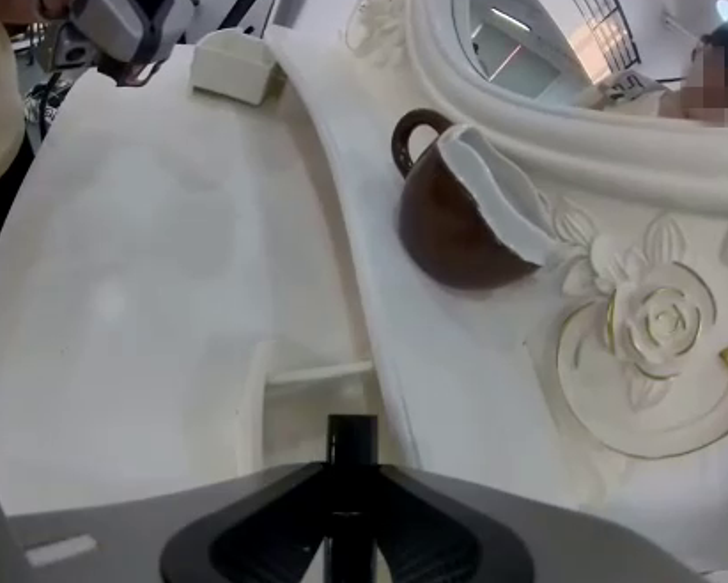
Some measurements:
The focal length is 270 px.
1. Give me the depth of the spot at <169, 286>. Use meters.
0.179
2. Tell me how far it is between the spot at <204, 474> and the spot at <422, 172>. Use meters.
0.227
3. distance camera the spot at <204, 474>
Use meters.
0.127
4. From where this photo was taken, how far away is the spot at <358, 208>? Use meters.
0.181
5. closest to cam between the spot at <422, 172> and the spot at <316, 410>?
spot at <422, 172>
6. What's the distance to the spot at <192, 378> from the camera position? Use meters.
0.155
